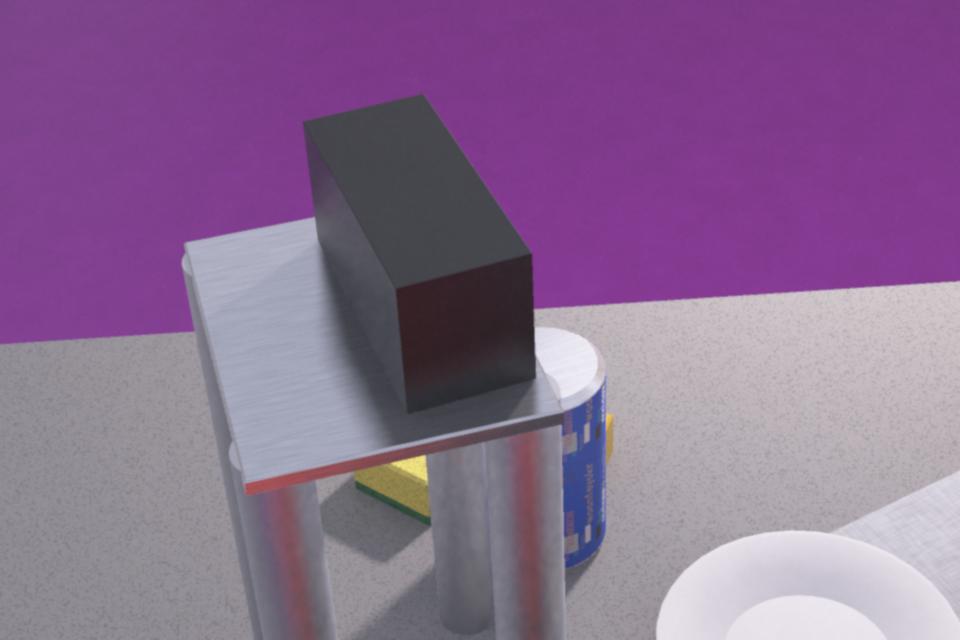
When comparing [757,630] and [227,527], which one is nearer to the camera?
[757,630]

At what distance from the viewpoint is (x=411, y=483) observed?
0.940 m

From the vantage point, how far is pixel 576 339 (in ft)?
2.898

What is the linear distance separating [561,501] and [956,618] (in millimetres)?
286

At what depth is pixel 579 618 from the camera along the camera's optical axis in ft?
2.941

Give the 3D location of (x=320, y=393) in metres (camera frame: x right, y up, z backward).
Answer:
(-0.061, -0.028, -0.653)

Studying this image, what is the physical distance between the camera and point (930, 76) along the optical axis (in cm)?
285.8

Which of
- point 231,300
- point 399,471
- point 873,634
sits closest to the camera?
point 231,300

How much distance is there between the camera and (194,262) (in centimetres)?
72.3

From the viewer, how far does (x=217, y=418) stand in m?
0.767

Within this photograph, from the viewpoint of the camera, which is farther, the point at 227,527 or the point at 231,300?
the point at 227,527

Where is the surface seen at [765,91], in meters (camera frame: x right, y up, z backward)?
(0.472, 0.378, -2.845)

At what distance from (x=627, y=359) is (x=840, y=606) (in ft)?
0.756

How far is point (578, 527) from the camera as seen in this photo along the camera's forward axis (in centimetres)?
90.3

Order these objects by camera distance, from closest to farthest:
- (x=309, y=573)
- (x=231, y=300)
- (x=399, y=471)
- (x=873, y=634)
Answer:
(x=309, y=573) → (x=231, y=300) → (x=873, y=634) → (x=399, y=471)

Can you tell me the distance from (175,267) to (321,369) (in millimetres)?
1914

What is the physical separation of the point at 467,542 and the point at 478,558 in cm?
1.5

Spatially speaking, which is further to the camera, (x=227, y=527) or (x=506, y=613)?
(x=227, y=527)

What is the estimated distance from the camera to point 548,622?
0.711 meters

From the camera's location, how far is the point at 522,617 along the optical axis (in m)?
0.706

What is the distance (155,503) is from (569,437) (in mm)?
262

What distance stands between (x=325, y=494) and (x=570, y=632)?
0.566 ft

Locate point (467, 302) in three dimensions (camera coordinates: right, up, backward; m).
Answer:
(-0.004, 0.006, -0.619)
